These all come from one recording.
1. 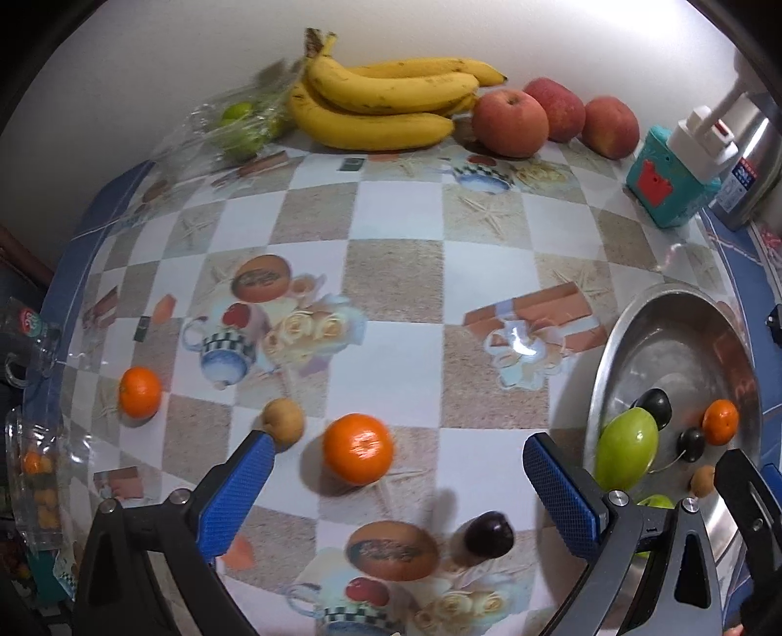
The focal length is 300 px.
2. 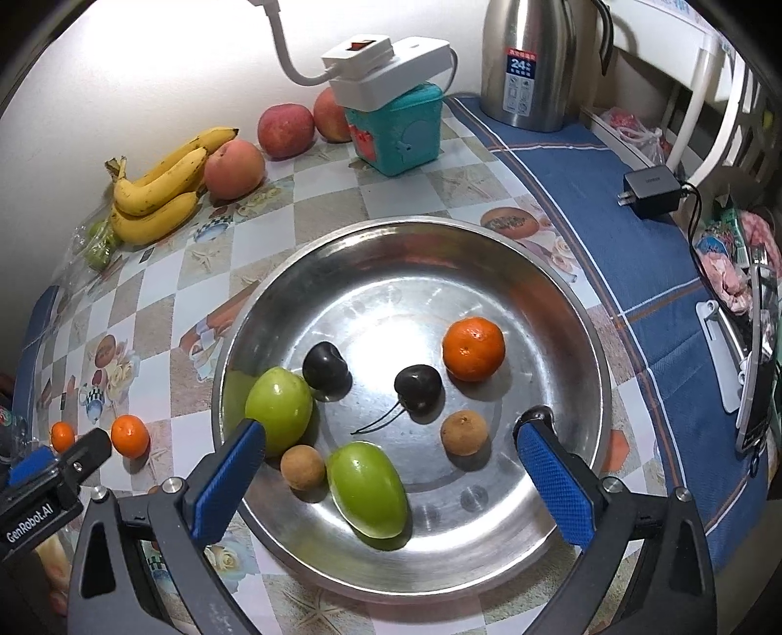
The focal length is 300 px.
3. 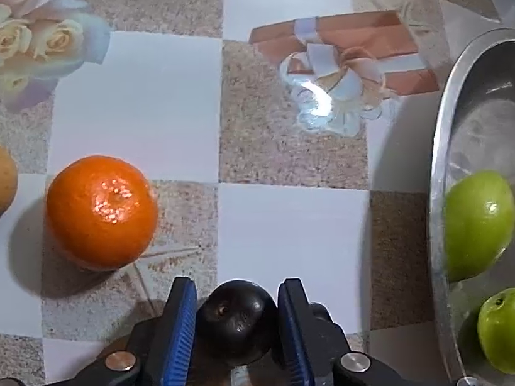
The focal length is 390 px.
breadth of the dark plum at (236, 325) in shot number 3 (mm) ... 28
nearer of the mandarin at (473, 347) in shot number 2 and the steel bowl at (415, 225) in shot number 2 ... mandarin
